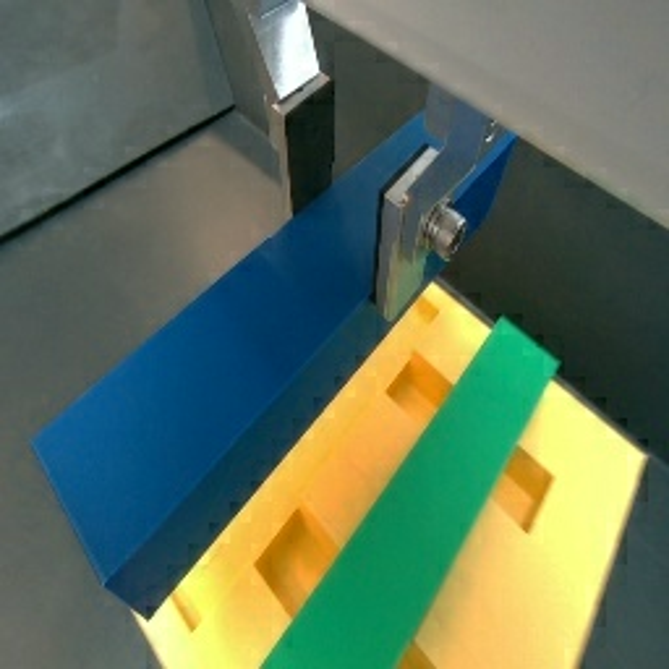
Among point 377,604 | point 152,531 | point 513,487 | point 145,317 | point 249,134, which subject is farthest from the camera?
point 249,134

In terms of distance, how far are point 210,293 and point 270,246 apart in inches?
0.95

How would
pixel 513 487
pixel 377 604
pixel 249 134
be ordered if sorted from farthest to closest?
pixel 249 134
pixel 513 487
pixel 377 604

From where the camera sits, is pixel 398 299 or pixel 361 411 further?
pixel 361 411

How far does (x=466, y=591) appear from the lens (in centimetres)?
19.2

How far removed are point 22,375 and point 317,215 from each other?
10.66 inches

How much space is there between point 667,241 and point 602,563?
6.07 inches

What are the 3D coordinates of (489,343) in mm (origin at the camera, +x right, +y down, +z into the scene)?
(92, 4, 230)

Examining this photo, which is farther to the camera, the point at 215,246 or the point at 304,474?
the point at 215,246

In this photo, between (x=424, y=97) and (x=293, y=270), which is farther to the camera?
(x=424, y=97)

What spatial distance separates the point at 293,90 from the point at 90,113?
36.2cm

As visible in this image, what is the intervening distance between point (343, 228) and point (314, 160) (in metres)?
0.021

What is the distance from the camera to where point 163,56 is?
1.415 feet

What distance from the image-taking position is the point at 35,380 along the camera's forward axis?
294mm

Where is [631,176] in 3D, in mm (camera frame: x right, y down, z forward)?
(40, -16, 53)

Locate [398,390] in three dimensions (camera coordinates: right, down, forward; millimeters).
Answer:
(48, 28, 274)

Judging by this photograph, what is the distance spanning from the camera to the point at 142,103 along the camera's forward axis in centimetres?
42.0

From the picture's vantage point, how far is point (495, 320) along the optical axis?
34.4 centimetres

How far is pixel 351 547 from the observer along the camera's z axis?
0.173 metres

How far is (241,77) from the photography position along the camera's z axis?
45.2 cm

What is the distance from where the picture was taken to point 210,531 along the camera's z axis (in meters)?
0.118

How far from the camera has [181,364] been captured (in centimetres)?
11.5

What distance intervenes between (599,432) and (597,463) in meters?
0.018
